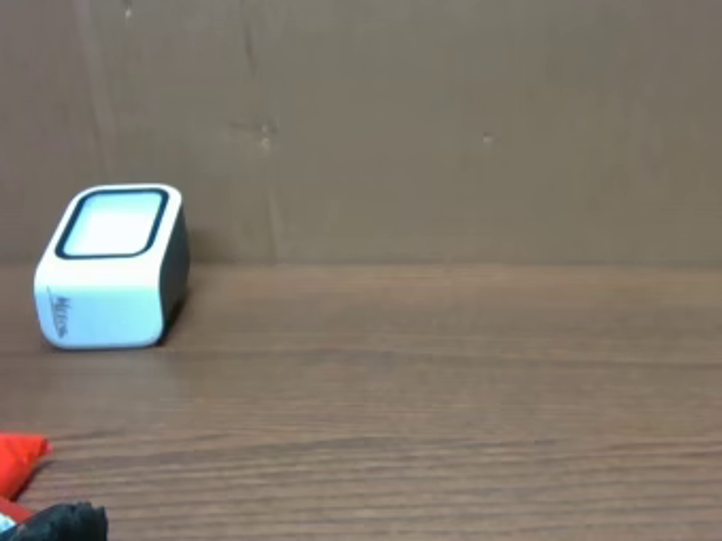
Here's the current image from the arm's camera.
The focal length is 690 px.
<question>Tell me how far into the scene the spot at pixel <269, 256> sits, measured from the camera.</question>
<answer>65.9 cm</answer>
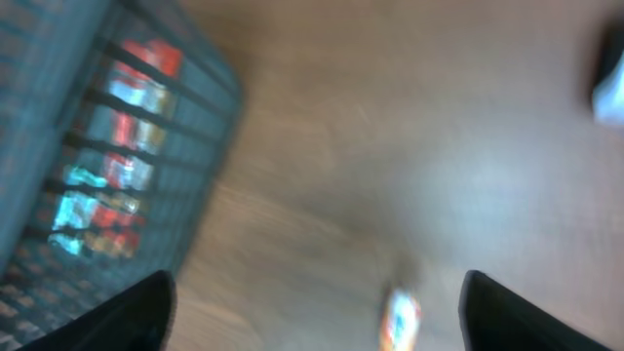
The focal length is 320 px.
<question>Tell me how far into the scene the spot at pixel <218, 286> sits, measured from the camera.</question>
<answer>44.8 cm</answer>
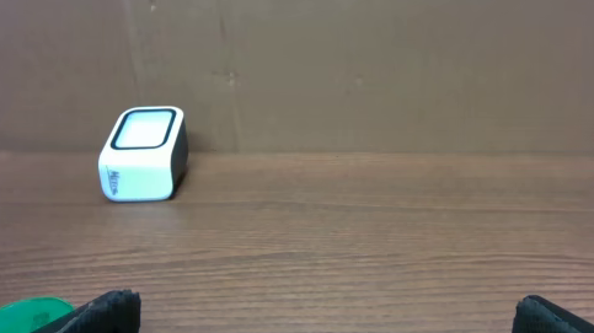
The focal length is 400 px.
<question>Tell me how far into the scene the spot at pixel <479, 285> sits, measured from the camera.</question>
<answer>34.9 cm</answer>
